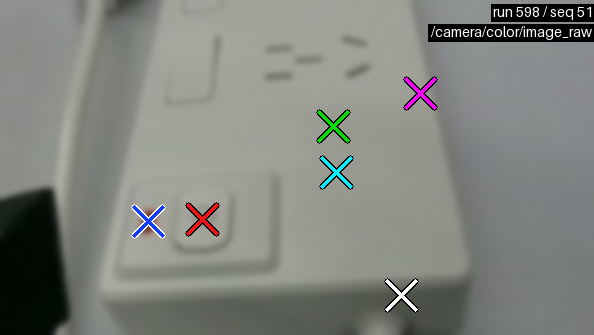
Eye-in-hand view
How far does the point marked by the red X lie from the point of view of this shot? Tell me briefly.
14.1 cm or so.
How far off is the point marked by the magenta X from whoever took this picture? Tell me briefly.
About 16.6 cm from the camera.
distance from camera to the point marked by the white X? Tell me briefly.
Approximately 13.2 cm.
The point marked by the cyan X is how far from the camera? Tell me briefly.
15.0 cm.
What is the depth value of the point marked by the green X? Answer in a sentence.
That's 16.1 cm.
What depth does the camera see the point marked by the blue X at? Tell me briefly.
Approximately 14.2 cm.
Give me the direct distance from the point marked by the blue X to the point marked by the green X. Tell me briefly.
Roughly 5.5 cm in a straight line.
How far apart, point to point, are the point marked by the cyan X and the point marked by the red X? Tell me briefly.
Estimated: 3.5 cm.
